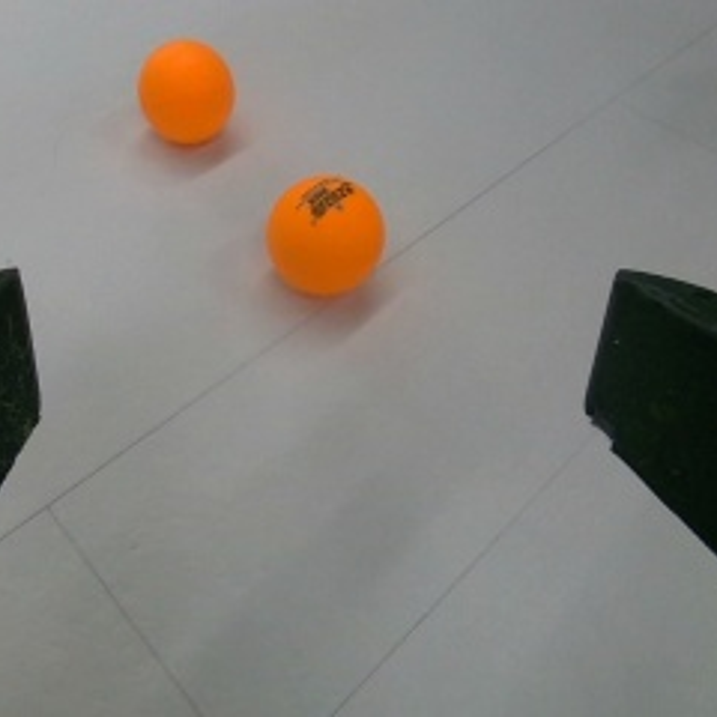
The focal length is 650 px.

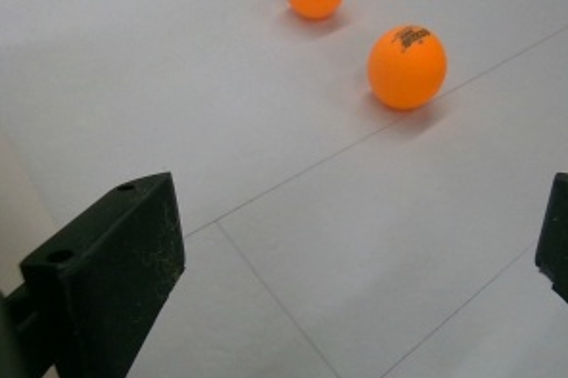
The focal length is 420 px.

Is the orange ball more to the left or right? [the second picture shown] Right.
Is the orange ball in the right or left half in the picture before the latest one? Left.
